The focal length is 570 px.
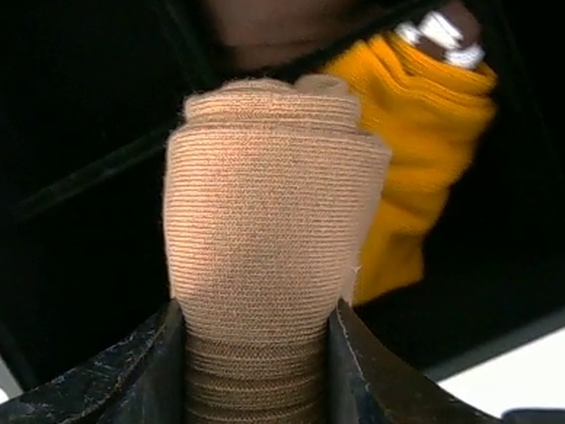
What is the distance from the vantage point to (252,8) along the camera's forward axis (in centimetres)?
16.1

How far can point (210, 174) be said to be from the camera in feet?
0.376

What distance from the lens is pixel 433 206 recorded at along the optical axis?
0.177 metres

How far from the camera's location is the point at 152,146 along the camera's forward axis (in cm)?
16.4

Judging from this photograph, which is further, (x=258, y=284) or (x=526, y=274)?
(x=526, y=274)

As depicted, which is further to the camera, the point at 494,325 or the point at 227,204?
the point at 494,325

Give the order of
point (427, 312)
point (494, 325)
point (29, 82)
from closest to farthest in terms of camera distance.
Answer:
point (494, 325), point (427, 312), point (29, 82)

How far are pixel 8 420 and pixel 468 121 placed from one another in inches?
5.46

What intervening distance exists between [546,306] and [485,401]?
9.9 cm

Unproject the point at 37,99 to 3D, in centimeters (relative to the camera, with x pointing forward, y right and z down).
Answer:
(20.8, -8.9, -4.1)

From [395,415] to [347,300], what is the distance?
0.062 metres

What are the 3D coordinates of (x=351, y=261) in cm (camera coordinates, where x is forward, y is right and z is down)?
(12.8, 1.5, 1.1)

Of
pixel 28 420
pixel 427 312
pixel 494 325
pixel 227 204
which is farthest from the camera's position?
pixel 427 312

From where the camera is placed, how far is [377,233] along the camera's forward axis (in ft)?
0.564

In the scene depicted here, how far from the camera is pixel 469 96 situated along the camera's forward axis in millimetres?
161

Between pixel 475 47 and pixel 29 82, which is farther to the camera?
pixel 29 82

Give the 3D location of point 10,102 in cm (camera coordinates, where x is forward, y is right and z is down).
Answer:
(20.7, -9.8, -3.9)

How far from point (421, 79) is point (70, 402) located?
12.0 cm

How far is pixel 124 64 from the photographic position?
206 mm

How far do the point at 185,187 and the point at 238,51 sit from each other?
0.065 m

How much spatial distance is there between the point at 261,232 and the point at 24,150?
4.98 inches

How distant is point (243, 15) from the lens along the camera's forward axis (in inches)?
6.38

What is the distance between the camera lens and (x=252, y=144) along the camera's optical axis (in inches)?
4.40
